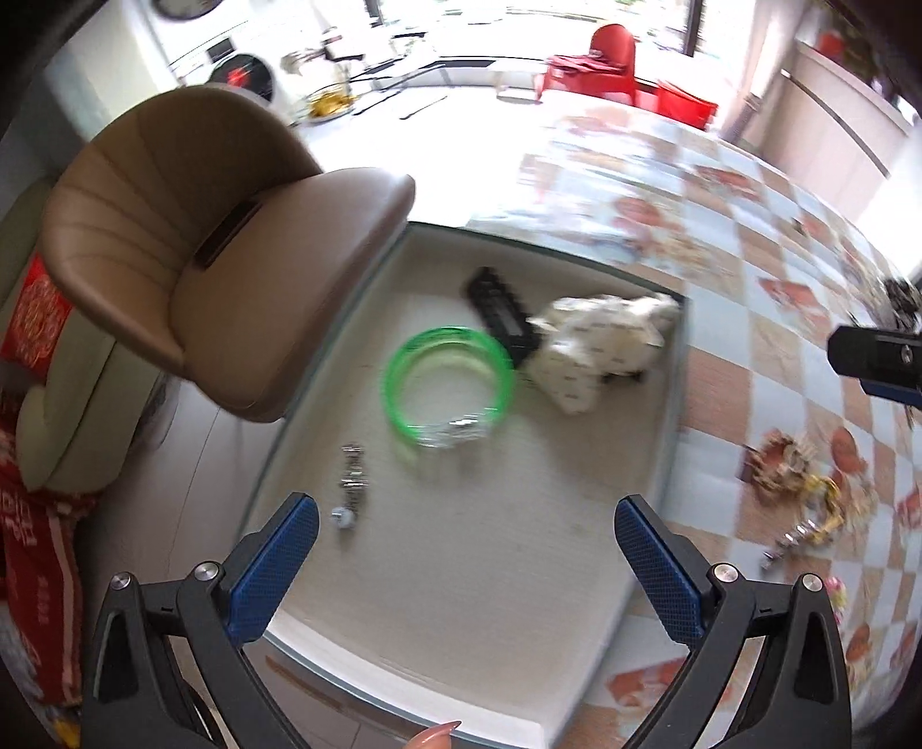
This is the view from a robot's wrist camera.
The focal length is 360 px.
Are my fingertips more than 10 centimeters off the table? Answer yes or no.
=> no
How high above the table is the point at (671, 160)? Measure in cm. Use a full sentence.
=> The point at (671, 160) is 0.0 centimeters above the table.
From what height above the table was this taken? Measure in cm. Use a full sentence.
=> The camera is 21.5 centimeters above the table.
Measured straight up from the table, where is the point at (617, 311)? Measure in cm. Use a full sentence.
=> Measured up from the table, the point at (617, 311) is at 6.2 centimeters.
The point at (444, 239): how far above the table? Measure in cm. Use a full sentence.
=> Measured up from the table, the point at (444, 239) is at 2.8 centimeters.
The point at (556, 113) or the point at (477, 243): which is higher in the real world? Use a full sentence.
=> Of the point at (556, 113) and the point at (477, 243), the point at (477, 243) is higher.
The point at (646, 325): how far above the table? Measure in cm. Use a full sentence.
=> The point at (646, 325) is 5.7 centimeters above the table.
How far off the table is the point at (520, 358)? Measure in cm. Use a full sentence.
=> Measured up from the table, the point at (520, 358) is at 2.6 centimeters.
